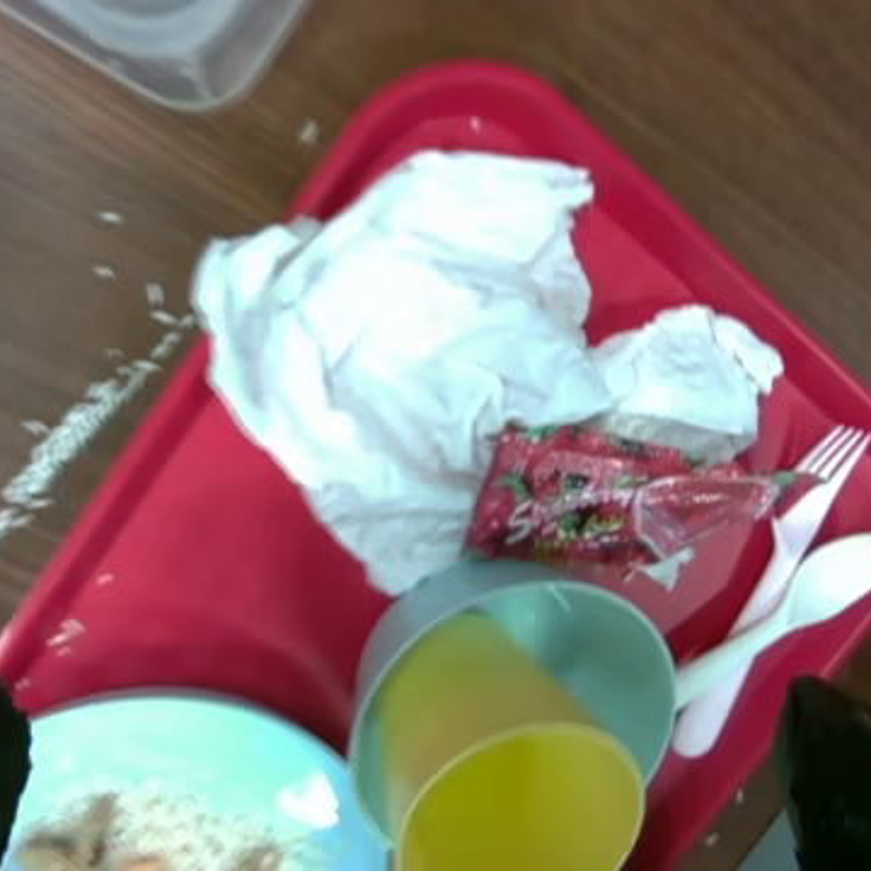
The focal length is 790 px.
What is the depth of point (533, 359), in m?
0.261
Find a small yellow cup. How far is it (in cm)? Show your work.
Location: (514, 794)
Edge pixels: (381, 741), (618, 741)
Apparent size = 618 - 381 = 237 px
Real size: about 7.4 cm
Distance from the camera = focal length * real size / apparent size = 790 * 7.4 / 237 = 24.7 cm
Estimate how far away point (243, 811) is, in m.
0.299
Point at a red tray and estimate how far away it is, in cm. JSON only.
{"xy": [223, 603], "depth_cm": 28.2}
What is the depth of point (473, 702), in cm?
23.2
